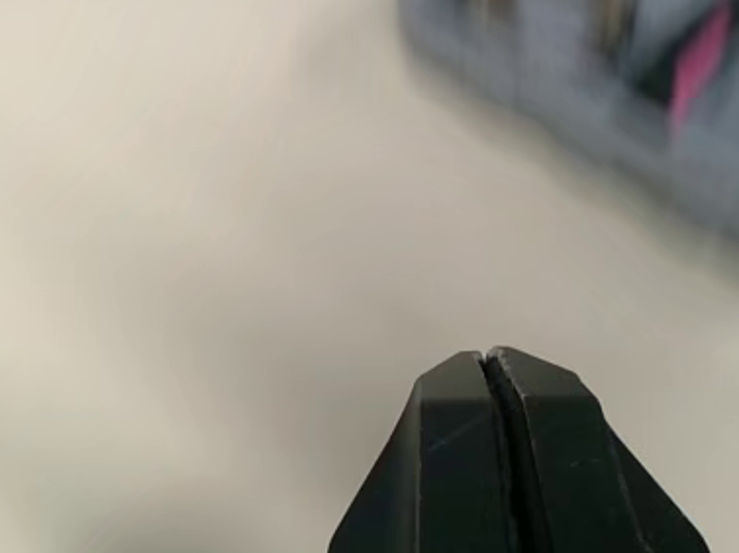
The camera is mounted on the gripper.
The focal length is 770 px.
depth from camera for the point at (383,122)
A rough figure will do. Around 0.18 metres
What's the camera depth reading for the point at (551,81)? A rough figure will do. Around 0.17 metres
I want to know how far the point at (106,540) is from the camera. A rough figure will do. Around 0.13 metres
